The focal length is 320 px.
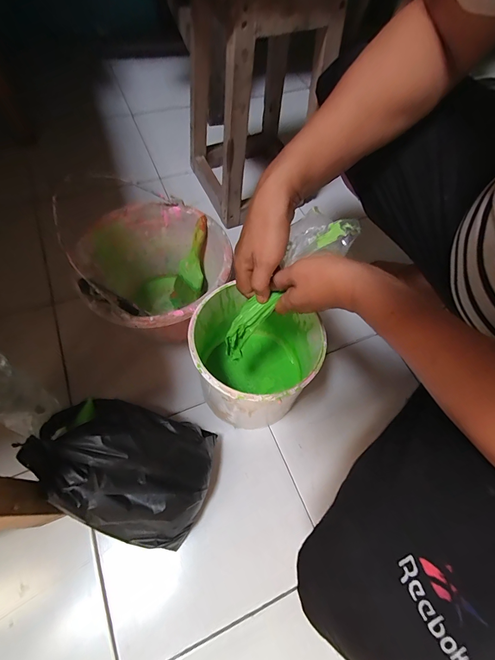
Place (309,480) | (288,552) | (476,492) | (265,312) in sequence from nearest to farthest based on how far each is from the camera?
(476,492), (265,312), (288,552), (309,480)

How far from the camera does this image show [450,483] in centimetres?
25.7

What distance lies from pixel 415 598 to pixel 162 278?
0.617 m

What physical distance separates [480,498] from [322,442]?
12.24 inches

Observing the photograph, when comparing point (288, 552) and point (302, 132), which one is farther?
point (288, 552)

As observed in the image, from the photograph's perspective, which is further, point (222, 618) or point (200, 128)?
point (200, 128)

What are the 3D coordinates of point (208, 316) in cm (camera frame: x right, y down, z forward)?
(-5.7, -1.9, 47.1)

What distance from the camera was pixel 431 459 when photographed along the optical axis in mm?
281

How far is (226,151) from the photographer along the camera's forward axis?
23.91 inches

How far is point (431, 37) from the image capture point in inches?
12.51

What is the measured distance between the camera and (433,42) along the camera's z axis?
31.9 cm

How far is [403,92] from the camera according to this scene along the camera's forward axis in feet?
1.093

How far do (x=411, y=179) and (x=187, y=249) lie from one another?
39.0cm

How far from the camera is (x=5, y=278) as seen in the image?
1.078 metres

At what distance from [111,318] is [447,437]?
1.425ft

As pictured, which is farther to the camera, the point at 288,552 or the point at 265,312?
the point at 288,552

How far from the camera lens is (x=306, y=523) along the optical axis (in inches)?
18.88

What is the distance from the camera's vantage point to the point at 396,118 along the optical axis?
34.3cm

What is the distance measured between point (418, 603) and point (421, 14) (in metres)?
0.495

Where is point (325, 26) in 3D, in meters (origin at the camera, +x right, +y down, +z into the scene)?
(0.124, -0.478, 0.516)

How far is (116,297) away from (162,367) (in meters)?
0.149

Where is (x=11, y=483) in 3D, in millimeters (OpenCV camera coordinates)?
(-261, 170, 350)

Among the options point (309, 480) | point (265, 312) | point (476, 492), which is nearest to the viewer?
point (476, 492)
